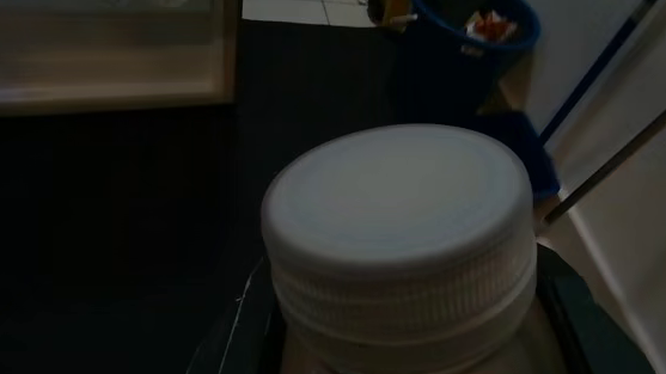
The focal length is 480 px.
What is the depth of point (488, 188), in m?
0.066
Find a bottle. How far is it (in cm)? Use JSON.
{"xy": [423, 359], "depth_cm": 6.1}
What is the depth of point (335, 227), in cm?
6.1
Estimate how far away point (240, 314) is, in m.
0.072
